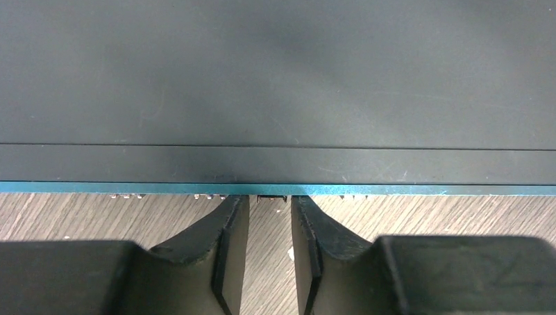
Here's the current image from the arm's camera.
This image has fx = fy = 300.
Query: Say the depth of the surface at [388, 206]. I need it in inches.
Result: around 6.9 in
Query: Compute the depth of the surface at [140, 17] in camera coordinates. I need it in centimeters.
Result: around 11.5 cm
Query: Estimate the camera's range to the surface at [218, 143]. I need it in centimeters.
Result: around 12.4 cm
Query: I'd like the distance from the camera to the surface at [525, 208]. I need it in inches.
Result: around 7.1 in
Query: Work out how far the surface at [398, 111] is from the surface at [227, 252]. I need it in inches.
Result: around 3.5 in
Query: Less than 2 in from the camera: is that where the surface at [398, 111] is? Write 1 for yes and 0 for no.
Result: 0
